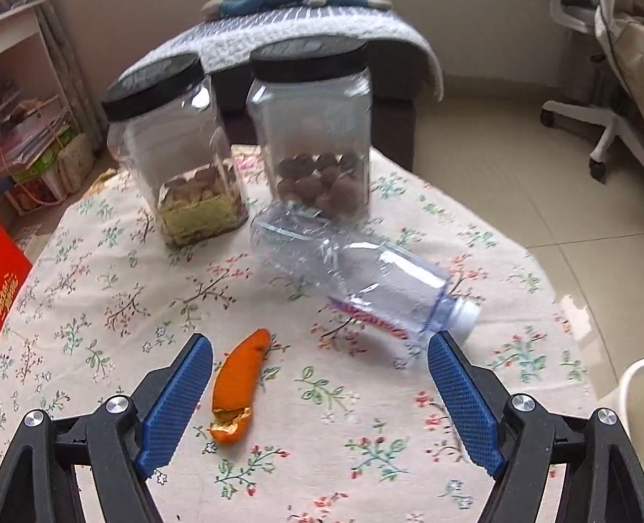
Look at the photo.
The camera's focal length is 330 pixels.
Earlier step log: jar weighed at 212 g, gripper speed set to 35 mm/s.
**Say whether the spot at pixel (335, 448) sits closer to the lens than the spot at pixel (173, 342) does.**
yes

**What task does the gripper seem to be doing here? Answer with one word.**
Grasping

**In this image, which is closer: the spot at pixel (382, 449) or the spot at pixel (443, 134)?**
the spot at pixel (382, 449)

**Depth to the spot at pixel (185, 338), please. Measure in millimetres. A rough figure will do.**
approximately 240 millimeters

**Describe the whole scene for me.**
A gripper with blue textured pads reaches over a table covered in a white cloth with a floral pattern. On the table are two clear jars with black lids and some contents inside, a clear bottle lying on its side, and a curved orange object. Behind the table are a tiled floor, a shelf with assorted items on the left and the wheeled base of a chair on the right.

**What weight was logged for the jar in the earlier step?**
212 g

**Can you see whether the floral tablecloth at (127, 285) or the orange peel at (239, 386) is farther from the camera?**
the floral tablecloth

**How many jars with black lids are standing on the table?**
There are two jars with black lids.

